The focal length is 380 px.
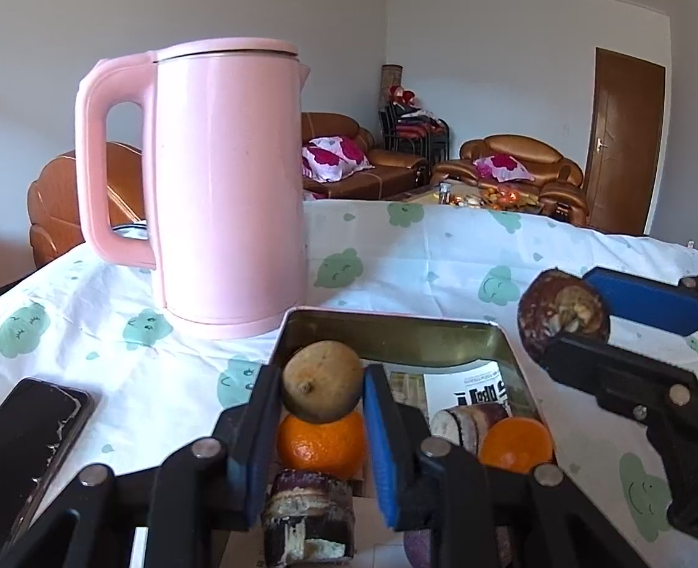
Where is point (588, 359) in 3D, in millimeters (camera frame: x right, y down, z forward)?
(72, 22, 95)

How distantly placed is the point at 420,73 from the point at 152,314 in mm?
4649

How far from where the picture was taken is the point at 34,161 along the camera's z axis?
4.831 feet

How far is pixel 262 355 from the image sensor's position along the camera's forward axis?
0.274 m

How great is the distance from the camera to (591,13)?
2.694 m

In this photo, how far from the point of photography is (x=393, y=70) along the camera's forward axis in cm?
414.2

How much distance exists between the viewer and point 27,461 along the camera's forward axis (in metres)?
0.137

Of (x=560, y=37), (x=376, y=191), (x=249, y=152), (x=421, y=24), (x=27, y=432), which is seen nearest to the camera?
(x=27, y=432)

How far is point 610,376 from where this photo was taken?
0.289 ft

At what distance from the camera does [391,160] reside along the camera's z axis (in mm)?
3422

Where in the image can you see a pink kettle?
(227, 192)

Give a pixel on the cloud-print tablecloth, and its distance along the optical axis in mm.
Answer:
(454, 253), 411 mm

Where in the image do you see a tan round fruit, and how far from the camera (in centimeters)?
[320, 374], 10.8 centimeters

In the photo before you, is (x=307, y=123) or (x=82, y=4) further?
(x=307, y=123)

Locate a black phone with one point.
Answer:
[5, 475]

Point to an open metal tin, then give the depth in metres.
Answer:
(396,331), 0.254 metres

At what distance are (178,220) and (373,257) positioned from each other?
214 millimetres

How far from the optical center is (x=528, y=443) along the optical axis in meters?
0.146

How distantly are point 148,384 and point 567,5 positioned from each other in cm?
484.8

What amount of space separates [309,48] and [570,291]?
371.0 centimetres

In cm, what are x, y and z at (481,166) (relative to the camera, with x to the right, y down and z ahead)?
(126.8, -110.4, 329.0)

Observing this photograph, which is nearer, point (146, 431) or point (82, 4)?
point (146, 431)

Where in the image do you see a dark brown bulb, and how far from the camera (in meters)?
[547, 309], 0.113 meters
